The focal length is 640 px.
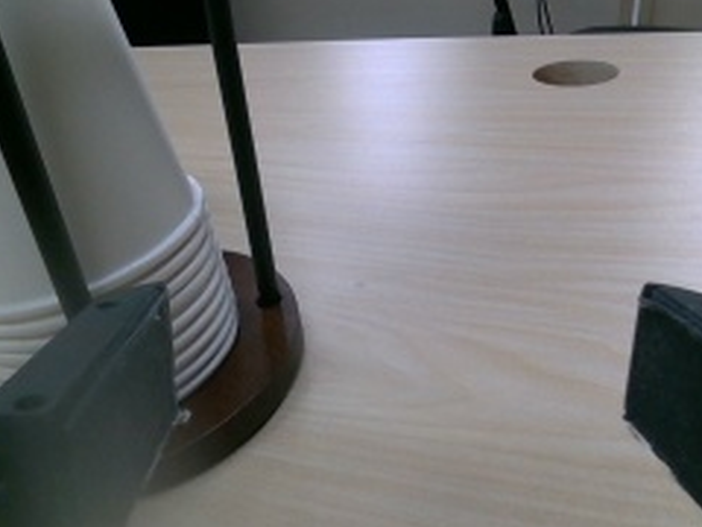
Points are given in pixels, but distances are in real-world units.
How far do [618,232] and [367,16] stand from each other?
1.549 meters

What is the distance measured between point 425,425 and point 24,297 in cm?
10.5

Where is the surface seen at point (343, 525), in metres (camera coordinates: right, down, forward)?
(-0.002, 0.062, 0.149)

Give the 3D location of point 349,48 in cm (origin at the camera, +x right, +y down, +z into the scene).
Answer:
(-0.1, -16.7, 49.9)

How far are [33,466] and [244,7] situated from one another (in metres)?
1.888

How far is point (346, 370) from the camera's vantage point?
0.193m

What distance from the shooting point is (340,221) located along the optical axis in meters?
0.271

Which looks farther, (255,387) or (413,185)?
(413,185)

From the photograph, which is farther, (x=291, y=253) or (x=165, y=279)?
(x=291, y=253)

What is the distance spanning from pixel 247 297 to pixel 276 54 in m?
0.349

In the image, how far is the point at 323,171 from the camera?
1.030ft

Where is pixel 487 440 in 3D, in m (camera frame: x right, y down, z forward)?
(0.035, 0.046, 0.164)

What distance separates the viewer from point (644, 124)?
314 mm

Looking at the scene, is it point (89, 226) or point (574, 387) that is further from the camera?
point (574, 387)

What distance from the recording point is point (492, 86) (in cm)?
38.7

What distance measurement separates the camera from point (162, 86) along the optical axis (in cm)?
47.7

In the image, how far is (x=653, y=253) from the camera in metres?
0.224

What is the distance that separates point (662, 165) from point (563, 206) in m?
0.055

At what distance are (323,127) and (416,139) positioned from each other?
0.060 meters

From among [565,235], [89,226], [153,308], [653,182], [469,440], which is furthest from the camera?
[653,182]

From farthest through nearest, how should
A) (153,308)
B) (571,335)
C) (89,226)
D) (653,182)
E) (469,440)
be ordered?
1. (653,182)
2. (571,335)
3. (469,440)
4. (89,226)
5. (153,308)

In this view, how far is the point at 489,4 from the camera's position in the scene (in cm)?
151.1

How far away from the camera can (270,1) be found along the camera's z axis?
68.52 inches
